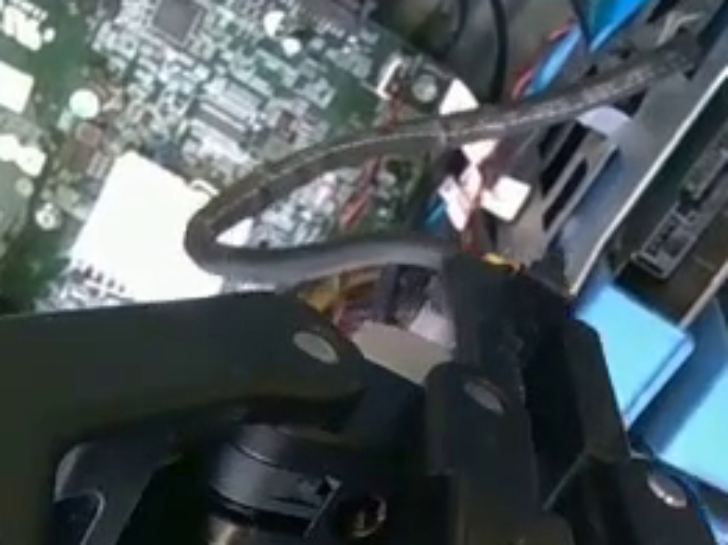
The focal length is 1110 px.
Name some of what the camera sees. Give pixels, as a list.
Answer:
- black sleeved disk wire (632,82)

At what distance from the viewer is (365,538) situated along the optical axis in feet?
0.362

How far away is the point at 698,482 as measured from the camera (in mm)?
218

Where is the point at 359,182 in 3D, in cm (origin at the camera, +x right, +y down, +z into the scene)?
(-0.1, -2.6, 33.6)

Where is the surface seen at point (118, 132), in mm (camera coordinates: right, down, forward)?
(-74, -42, 348)

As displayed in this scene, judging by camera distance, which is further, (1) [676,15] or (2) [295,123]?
(2) [295,123]

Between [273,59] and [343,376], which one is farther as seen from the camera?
[273,59]

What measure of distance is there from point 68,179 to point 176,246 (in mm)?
39

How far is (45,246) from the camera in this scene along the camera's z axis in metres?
0.367

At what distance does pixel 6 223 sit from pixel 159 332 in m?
0.280

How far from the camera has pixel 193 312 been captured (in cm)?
10.8

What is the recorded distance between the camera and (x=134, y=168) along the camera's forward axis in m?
0.347

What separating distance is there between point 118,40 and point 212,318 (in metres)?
0.246

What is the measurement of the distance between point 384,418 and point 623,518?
0.027 meters

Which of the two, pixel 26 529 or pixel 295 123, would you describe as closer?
pixel 26 529

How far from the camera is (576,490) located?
0.121 m

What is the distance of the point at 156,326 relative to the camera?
0.103 metres

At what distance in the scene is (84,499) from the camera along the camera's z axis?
0.307 feet
